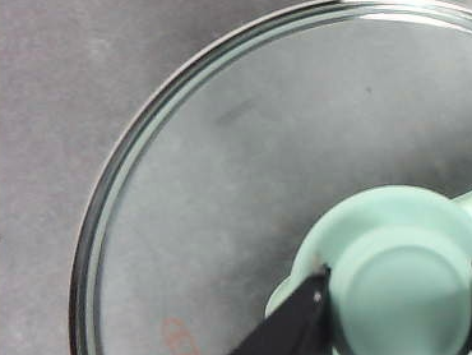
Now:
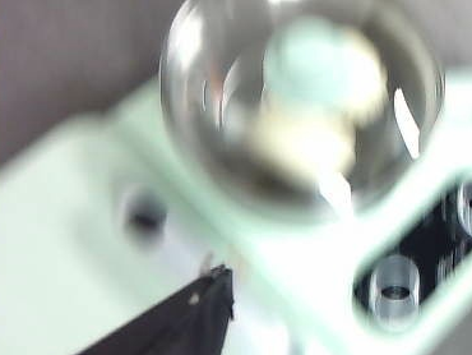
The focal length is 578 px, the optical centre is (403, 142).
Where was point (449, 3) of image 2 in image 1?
out of view
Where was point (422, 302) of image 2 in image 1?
out of view
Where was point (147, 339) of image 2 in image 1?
on the gripper
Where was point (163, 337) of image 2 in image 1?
on the gripper
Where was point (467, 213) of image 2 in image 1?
out of view
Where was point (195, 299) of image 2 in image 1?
on the gripper
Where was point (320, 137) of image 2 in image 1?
out of view
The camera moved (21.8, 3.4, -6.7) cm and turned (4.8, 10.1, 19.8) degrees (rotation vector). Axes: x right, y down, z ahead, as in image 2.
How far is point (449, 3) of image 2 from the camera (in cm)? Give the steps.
In image 1: out of view, so can't triangulate
Estimated depth ≈ 52.3 cm
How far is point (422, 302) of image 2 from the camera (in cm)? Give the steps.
In image 1: out of view, so can't triangulate
Estimated depth ≈ 38.6 cm
